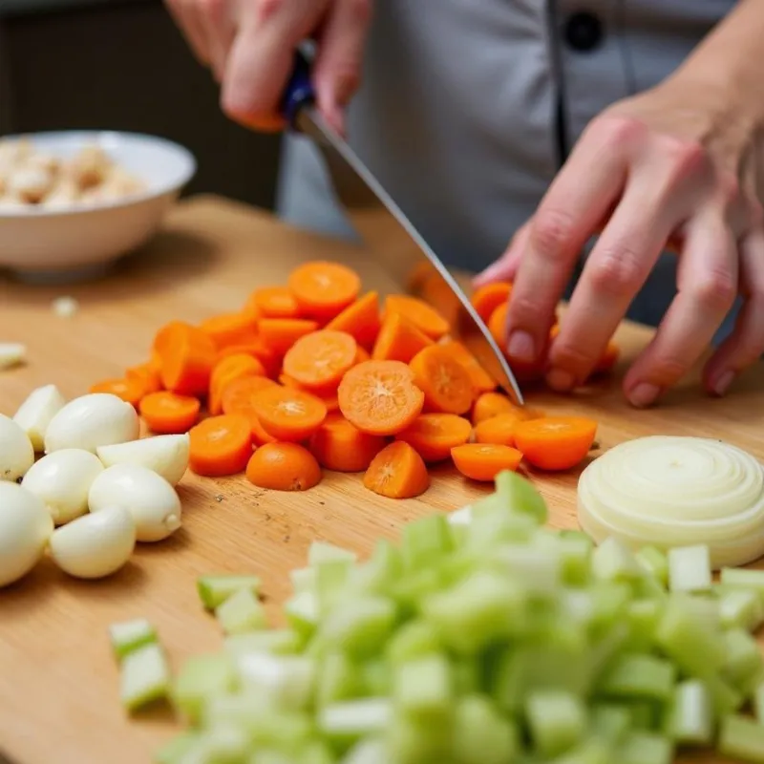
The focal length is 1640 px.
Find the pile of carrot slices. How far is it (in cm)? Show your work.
Location: (343, 391)
Edges: (98, 383), (595, 425)
Size in pixels = √((595 - 98)² + (425 - 383)²) = 499 px
Physical size ≈ 17.1 cm
Distance = focal length × physical size / size in pixels = 1640 × 17.1 / 499 = 56.2 cm
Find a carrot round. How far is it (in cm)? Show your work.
Location: (556, 441)
Edges: (517, 444), (593, 437)
Size in pixels = √((593 - 517)² + (444 - 437)²) = 76 px
Physical size ≈ 2.5 cm
Distance = focal length × physical size / size in pixels = 1640 × 2.5 / 76 = 53.9 cm
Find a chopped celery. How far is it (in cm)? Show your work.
Location: (144, 677)
Edges: (132, 710), (155, 643)
Size in pixels = √((155 - 132)² + (710 - 643)²) = 71 px
Physical size ≈ 1.9 cm
Distance = focal length × physical size / size in pixels = 1640 × 1.9 / 71 = 43.9 cm
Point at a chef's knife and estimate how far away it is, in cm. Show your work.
Location: (391, 230)
Edges: (287, 87), (519, 402)
Size in pixels = √((519 - 287)² + (402 - 87)²) = 391 px
Physical size ≈ 15.4 cm
Distance = focal length × physical size / size in pixels = 1640 × 15.4 / 391 = 64.6 cm
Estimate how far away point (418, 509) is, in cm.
52.4
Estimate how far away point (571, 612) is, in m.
0.417
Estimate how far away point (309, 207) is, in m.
0.852
